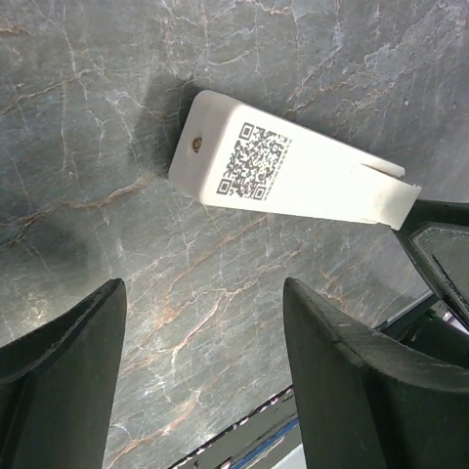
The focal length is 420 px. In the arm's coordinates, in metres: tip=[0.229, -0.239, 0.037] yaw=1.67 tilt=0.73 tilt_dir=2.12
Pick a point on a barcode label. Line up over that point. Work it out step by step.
Barcode label: at (261, 146)
Going straight down, the gripper lands at: (157, 250)
Gap right in the picture ≈ 0.030 m
Gap up in the picture ≈ 0.043 m
Picture right, in the arm's axes = (cos(yaw), sin(yaw)) = (cos(1.67), sin(1.67)) = (-0.099, 0.995)
Picture up, in the arm's axes = (-sin(yaw), cos(yaw)) = (-0.995, -0.099)
Move = gap right × picture right + gap up × picture up = 0.030 × (-0.099, 0.995) + 0.043 × (-0.995, -0.099) = (-0.046, 0.026) m
Target = tip + move = (0.229, -0.239) + (-0.046, 0.026) = (0.183, -0.213) m
Length of the move = √((-0.046)² + 0.026²) = 0.053 m
Already lined up (within 0.02 m)? 0.053 ≥ 0.02, so no
